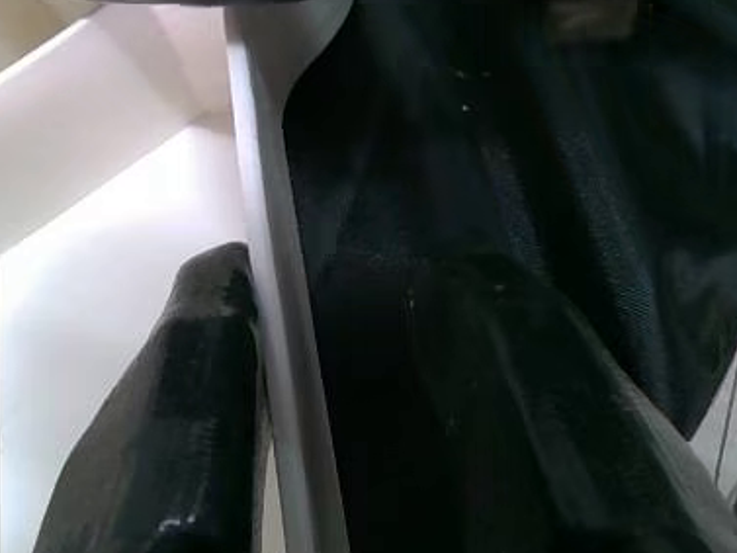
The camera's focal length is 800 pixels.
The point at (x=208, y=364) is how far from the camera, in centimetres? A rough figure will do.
7 centimetres
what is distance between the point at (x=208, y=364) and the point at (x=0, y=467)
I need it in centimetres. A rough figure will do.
8 centimetres
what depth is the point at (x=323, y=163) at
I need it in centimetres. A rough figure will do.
13 centimetres
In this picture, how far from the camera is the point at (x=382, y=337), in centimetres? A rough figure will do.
12 centimetres
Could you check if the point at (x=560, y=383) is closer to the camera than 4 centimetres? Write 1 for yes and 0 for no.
0
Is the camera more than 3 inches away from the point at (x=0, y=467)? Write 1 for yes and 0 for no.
1
